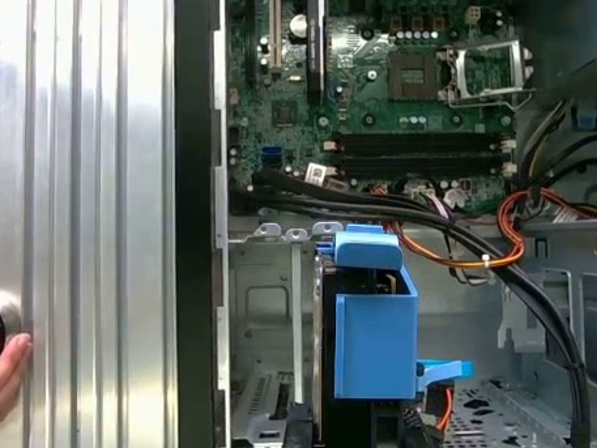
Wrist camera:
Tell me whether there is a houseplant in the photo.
No, there is no houseplant in the photo.
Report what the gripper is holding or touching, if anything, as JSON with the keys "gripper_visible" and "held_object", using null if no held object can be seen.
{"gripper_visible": false, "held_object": null}
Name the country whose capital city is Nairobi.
Kenya
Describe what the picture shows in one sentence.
The picture shows the inside of an open desktop computer case, with a green circuit board, bundled cables and a blue plastic bracket, next to a ridged silver metal panel with a person's fingers at its edge.
Please report the distance between the lens and the spot at 371,332. Measure in cm. Round it.
12 cm
